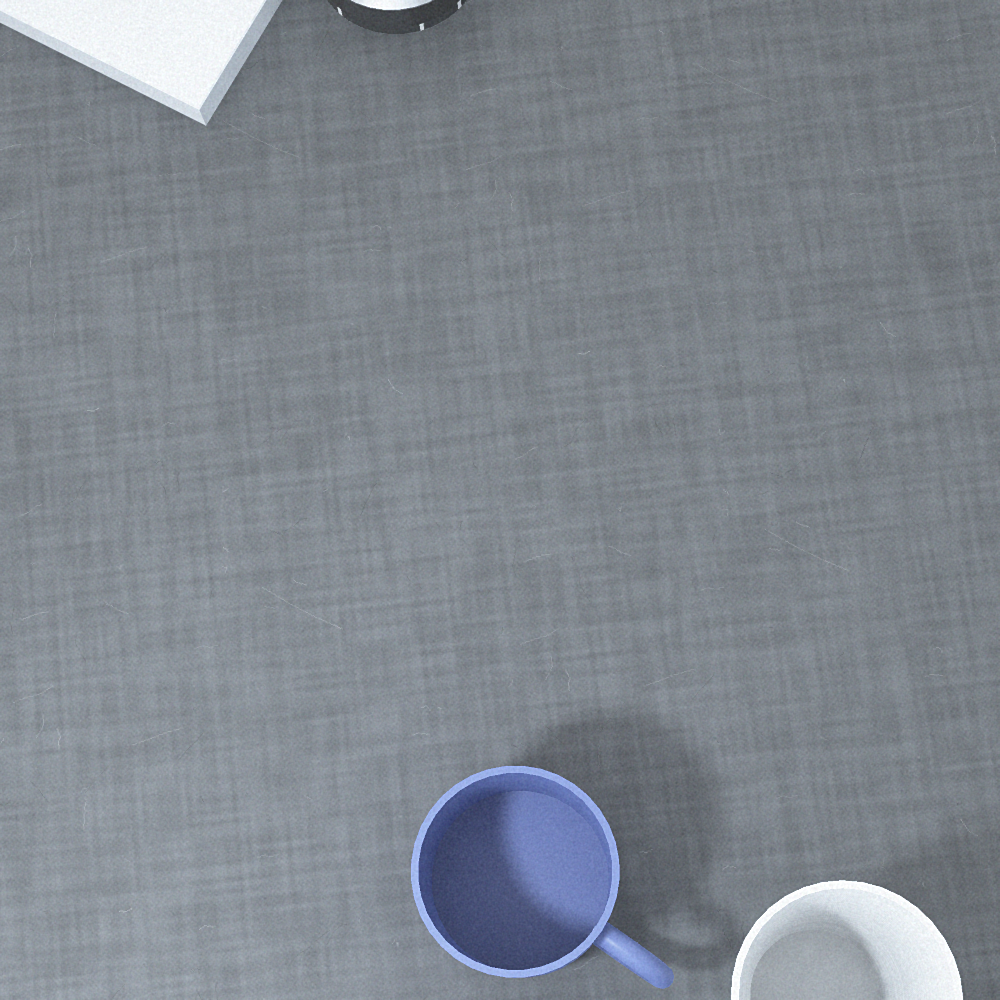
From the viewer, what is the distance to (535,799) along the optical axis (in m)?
0.92

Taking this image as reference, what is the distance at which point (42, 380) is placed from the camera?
982 mm

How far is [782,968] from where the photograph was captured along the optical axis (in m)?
0.90

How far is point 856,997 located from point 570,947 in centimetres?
12.9

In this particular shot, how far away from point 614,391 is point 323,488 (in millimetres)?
147

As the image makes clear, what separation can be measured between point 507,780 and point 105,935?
0.667ft

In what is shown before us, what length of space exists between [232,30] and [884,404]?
1.208 ft

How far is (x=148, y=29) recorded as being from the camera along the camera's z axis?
39.42 inches

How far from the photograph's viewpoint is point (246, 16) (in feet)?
3.28

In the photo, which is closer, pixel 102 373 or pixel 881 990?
pixel 881 990

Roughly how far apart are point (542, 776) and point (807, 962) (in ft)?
0.53

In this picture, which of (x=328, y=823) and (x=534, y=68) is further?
(x=534, y=68)

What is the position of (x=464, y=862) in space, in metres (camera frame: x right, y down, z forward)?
(-0.016, 0.165, 0.918)

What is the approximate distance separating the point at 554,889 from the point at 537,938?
0.02 metres

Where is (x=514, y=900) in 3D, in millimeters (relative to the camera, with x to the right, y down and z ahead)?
(7, 181, 913)

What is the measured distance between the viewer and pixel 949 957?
79.7 centimetres

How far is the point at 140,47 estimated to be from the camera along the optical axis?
1.00 metres

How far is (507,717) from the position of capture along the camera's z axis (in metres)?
0.94

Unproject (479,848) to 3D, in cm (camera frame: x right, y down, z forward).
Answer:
(-0.9, 15.8, 91.9)

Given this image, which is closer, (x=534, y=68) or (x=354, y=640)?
(x=354, y=640)

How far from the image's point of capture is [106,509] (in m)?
0.97
